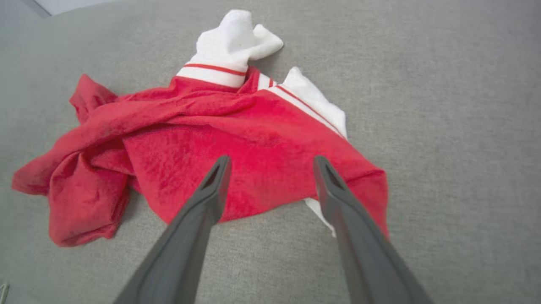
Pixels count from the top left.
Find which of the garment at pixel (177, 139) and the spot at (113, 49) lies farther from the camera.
The spot at (113, 49).
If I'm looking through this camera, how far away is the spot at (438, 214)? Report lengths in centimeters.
Roughly 14.9cm.
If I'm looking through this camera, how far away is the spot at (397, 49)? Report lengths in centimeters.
Roughly 21.7cm.
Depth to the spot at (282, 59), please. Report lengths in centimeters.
Roughly 23.3cm.
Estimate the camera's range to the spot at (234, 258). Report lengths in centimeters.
Roughly 16.5cm.
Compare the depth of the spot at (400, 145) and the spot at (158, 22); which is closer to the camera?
The spot at (400, 145).
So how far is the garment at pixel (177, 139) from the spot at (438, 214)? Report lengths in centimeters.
Roughly 21.0cm.
